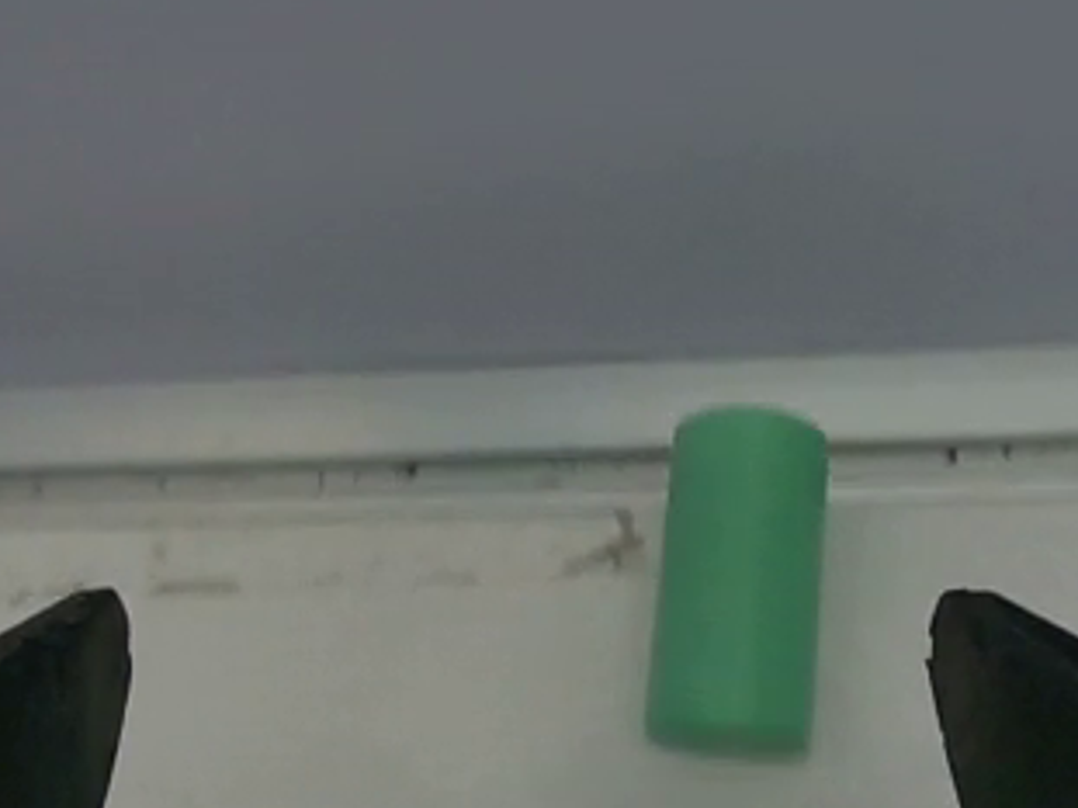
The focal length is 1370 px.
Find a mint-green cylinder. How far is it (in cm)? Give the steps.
Pixel: (736, 577)
Endpoints: (725, 755), (757, 406)
Apparent size = √((757 - 725)² + (755 - 406)²) = 350 px
Actual size ≈ 6.8 cm
Distance = focal length × actual size / apparent size = 1370 × 6.8 / 350 = 26.6 cm
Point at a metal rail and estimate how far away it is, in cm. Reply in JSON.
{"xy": [116, 435], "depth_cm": 29.4}
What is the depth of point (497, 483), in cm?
27.5
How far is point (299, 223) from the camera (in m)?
0.283
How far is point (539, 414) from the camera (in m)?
0.282
